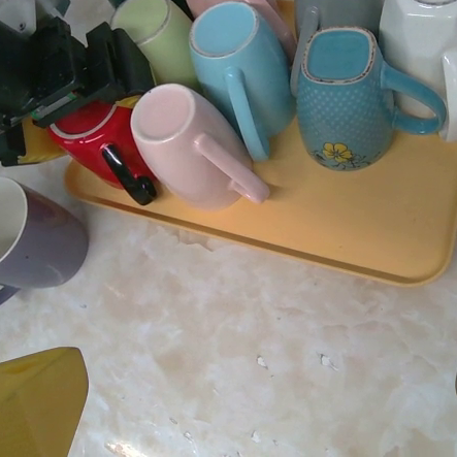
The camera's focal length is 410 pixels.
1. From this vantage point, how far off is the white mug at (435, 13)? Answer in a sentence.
The white mug at (435, 13) has a depth from the camera of 10 in.
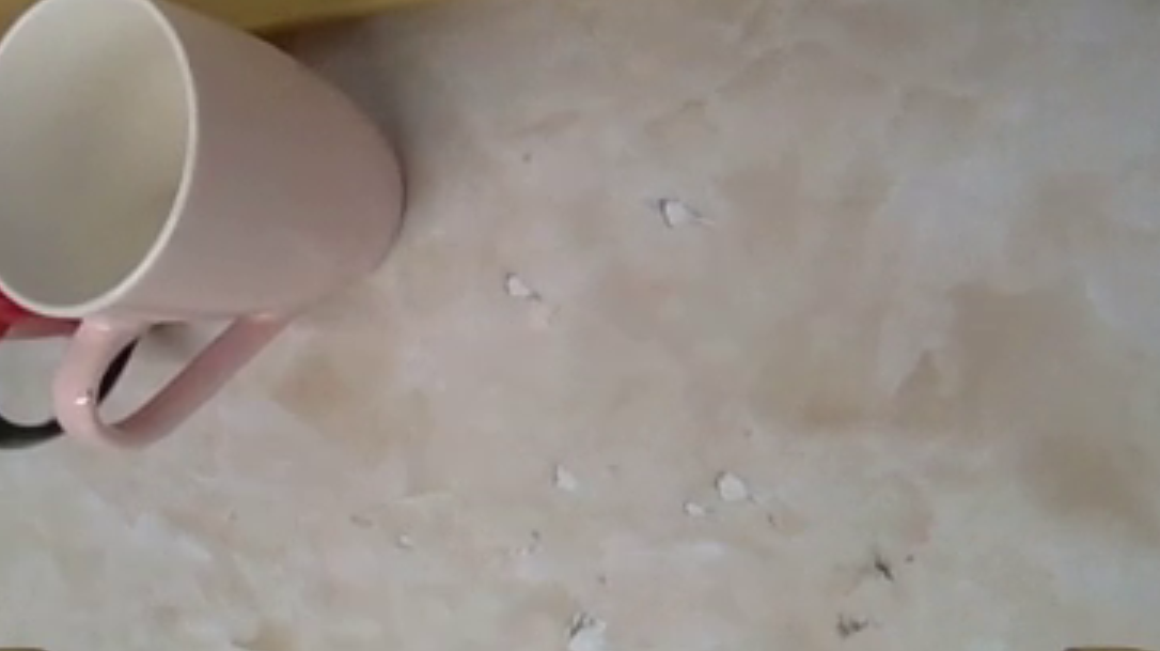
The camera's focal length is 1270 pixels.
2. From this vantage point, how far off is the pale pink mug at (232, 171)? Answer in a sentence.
The pale pink mug at (232, 171) has a depth from the camera of 12 in.
